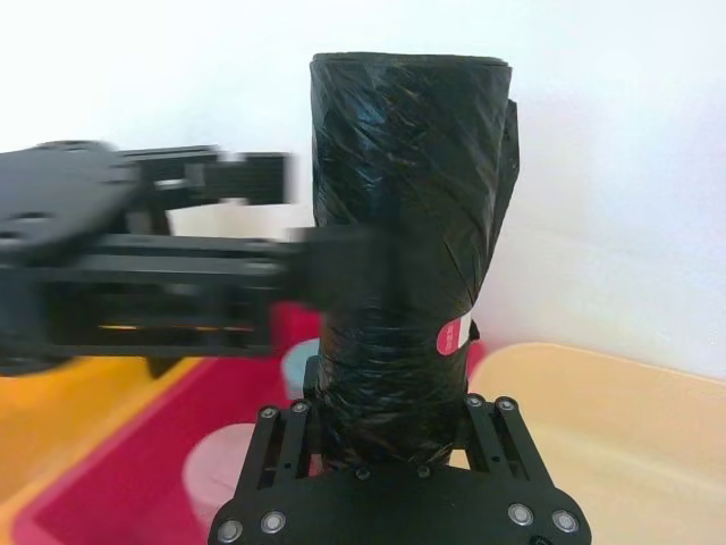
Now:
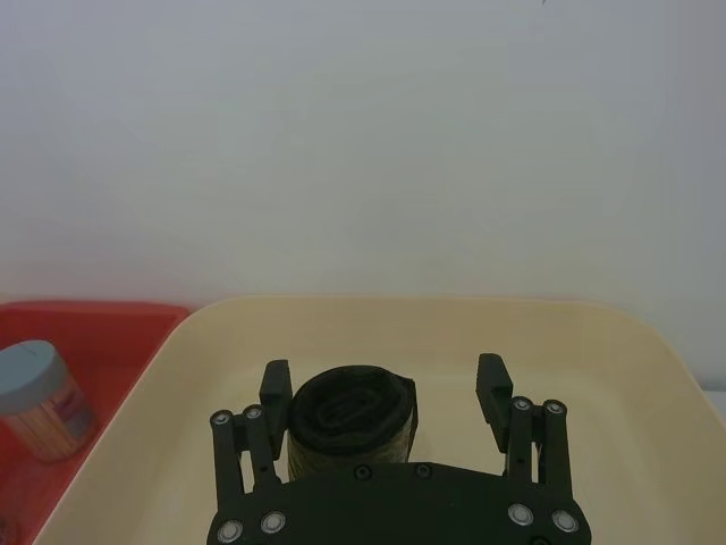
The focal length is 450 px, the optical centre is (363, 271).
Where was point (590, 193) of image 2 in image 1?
out of view
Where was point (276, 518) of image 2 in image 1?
on the gripper
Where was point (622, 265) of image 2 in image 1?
out of view
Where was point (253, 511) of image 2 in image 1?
on the gripper
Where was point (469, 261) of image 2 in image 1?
out of view
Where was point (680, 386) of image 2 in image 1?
out of view
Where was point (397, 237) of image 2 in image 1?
out of view
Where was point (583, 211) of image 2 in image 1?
out of view
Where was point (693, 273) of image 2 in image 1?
out of view
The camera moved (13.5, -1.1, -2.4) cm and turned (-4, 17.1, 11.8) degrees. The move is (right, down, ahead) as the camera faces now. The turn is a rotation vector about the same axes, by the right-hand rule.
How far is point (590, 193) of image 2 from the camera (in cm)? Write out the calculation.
Match in image 1: out of view, so can't triangulate
Estimated depth ≈ 30.4 cm
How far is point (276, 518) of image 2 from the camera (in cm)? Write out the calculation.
Match in image 1: it moves with the camera, so can't triangulate
Estimated depth ≈ 10.0 cm
